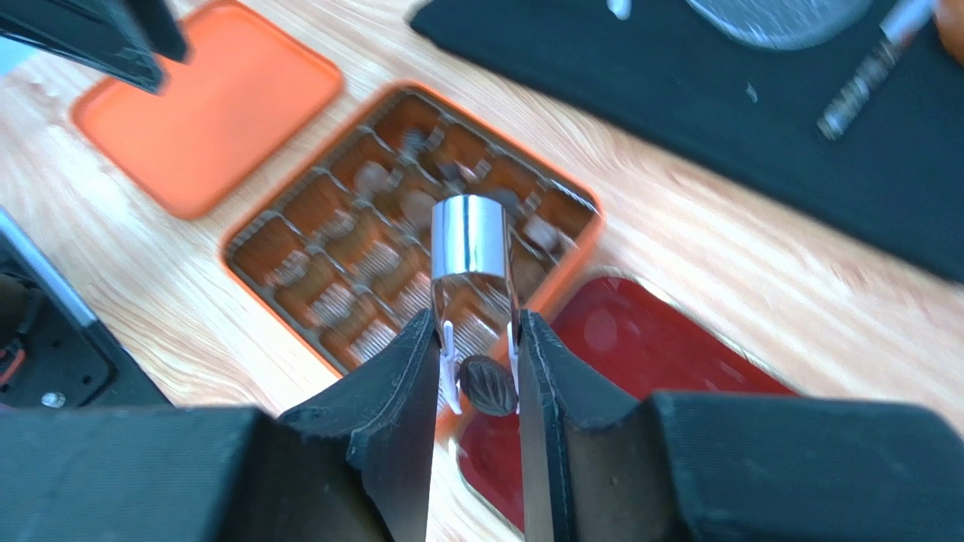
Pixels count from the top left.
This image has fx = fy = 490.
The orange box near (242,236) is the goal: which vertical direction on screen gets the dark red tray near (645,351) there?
up

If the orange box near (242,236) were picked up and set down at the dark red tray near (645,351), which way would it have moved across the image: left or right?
right

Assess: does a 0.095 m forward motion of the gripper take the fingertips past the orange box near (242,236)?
no

